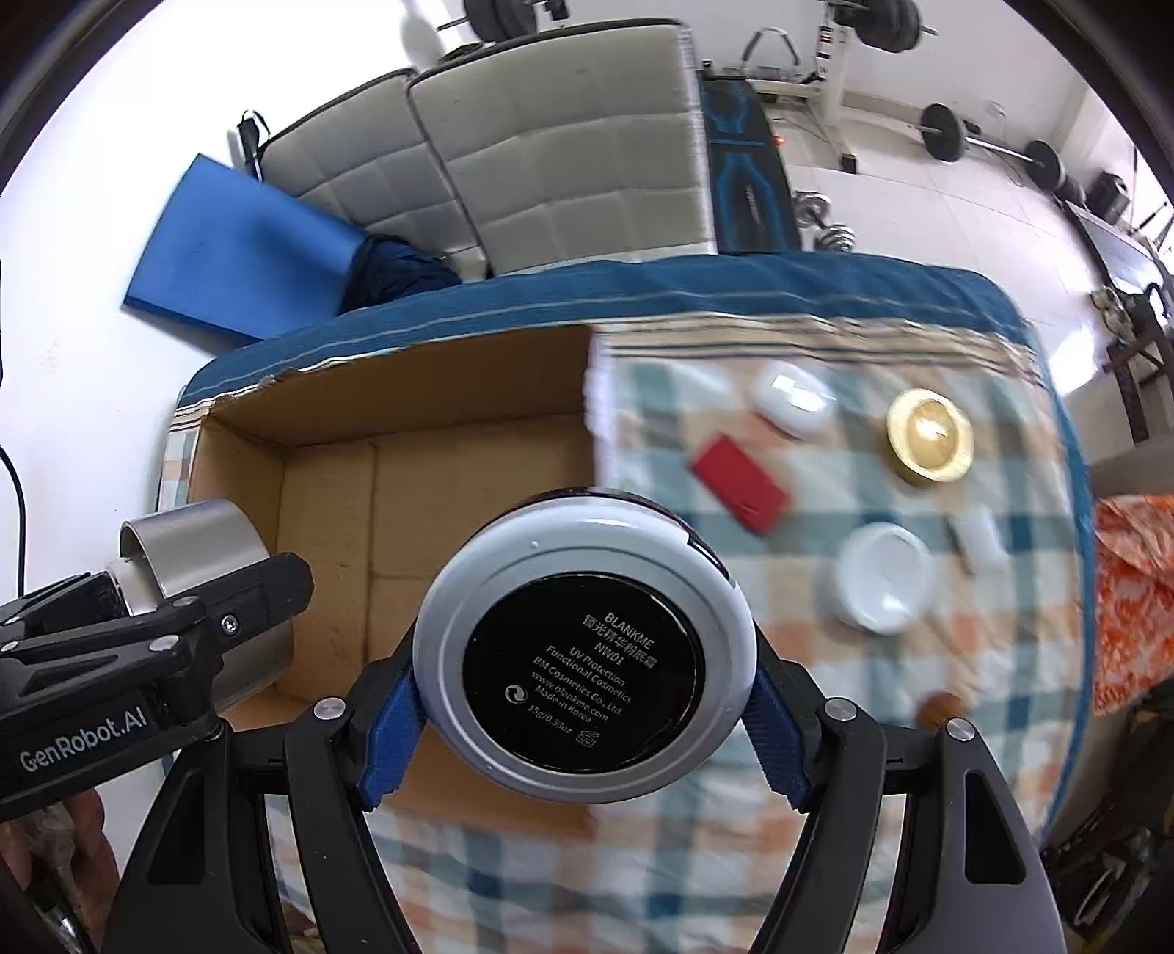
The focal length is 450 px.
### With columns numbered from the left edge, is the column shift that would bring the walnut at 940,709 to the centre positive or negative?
Negative

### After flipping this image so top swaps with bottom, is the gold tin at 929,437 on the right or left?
Right

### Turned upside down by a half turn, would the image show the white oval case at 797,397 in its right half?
No

